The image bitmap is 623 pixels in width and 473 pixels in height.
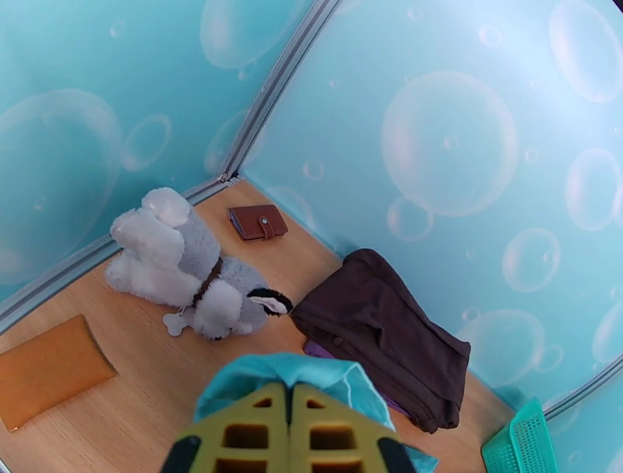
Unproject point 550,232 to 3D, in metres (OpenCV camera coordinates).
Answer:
(0.542, -0.013, 0.516)

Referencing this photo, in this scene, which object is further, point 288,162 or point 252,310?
point 288,162

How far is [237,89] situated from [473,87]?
0.445m

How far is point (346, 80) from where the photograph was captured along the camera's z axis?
586 millimetres

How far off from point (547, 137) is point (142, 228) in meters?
0.696

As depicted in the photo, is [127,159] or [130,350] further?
[127,159]

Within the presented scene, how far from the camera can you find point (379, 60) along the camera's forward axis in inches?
21.26

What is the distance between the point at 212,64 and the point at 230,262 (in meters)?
0.302

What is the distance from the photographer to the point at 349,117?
2.030 ft

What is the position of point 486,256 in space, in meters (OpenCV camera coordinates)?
(0.414, 0.038, 0.608)

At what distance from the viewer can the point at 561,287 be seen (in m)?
0.541

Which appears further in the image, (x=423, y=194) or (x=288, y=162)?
(x=288, y=162)

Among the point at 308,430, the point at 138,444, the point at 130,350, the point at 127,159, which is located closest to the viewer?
the point at 308,430

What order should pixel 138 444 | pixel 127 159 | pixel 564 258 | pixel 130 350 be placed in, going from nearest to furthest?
pixel 138 444
pixel 130 350
pixel 127 159
pixel 564 258

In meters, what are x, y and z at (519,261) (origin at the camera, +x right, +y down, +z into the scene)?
(0.489, 0.050, 0.576)

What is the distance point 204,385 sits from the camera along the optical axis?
1.236ft

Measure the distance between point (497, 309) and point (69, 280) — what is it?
0.850 m

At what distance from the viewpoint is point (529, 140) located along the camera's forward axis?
474 millimetres

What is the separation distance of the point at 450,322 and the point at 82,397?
0.756 meters

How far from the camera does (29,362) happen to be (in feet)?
0.826

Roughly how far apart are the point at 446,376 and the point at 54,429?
59.4 centimetres

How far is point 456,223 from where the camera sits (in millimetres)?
612

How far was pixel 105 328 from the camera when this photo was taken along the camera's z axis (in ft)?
1.157
